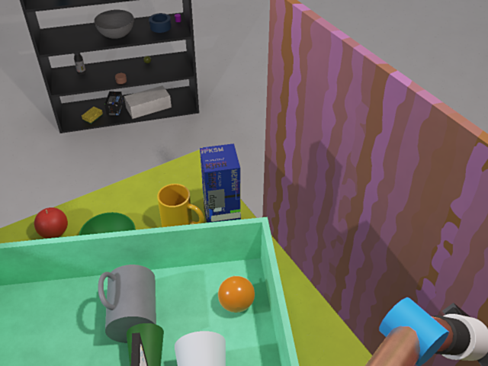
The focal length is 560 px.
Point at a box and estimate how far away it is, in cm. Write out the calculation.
Location: (220, 183)
Edge pixels: (202, 184), (239, 181)
Span in the image = √((239 − 202)² + (184 − 181)²) = 37 px
Real span ≈ 7.6 cm
Depth = focal length × real span ÷ span in the image = 560 × 7.6 ÷ 37 = 115.0 cm
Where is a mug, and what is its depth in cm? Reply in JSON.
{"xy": [178, 212], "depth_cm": 118.9}
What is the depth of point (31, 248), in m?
1.08
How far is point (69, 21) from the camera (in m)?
3.74
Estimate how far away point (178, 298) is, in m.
1.12
